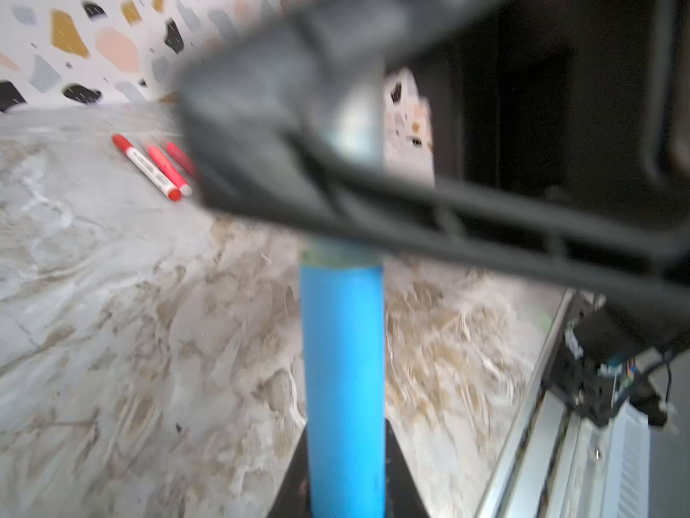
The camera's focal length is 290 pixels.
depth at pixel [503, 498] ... 9.5 inches
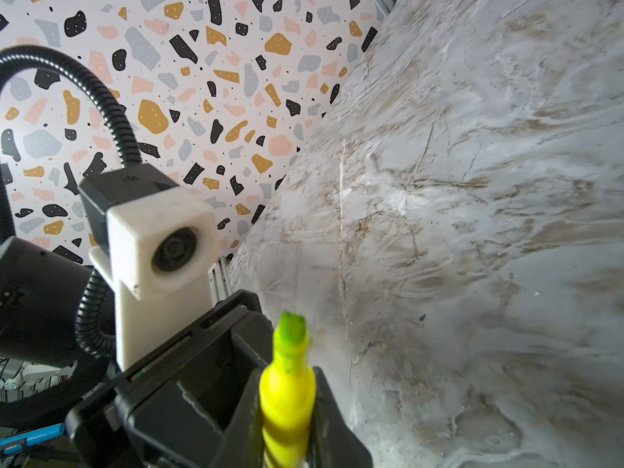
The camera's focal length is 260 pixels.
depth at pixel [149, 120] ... 21.2 inches
